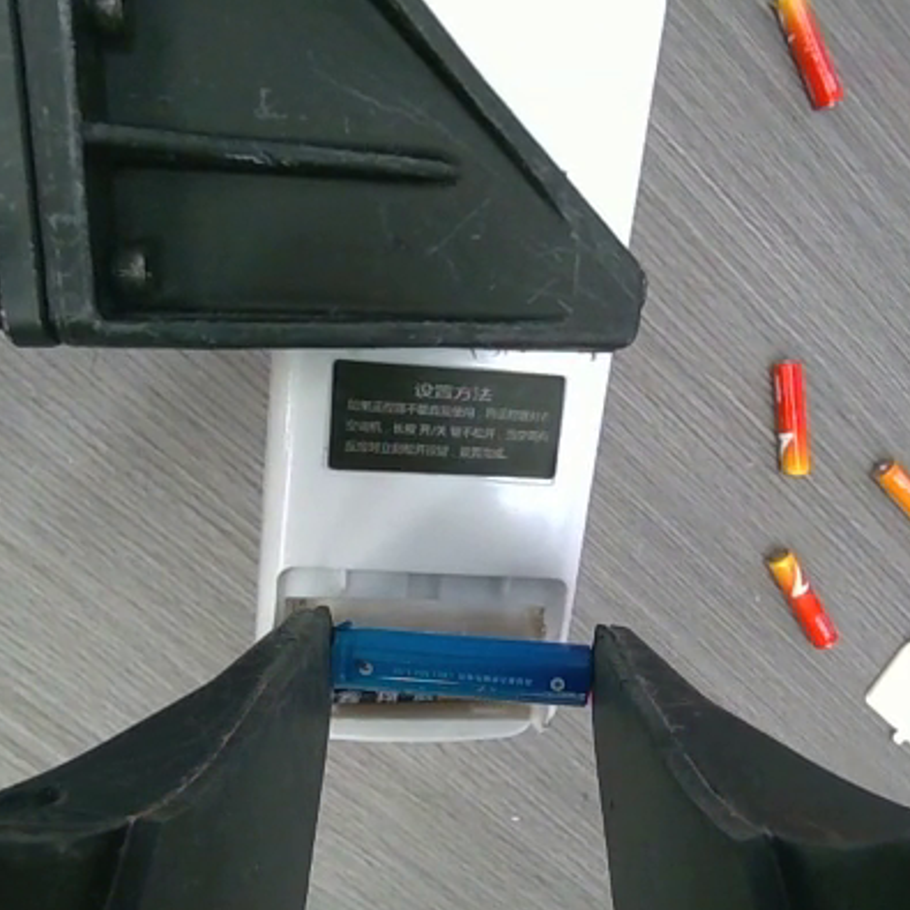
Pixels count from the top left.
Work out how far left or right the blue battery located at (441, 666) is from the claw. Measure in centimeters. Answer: Left by 0.3 centimetres
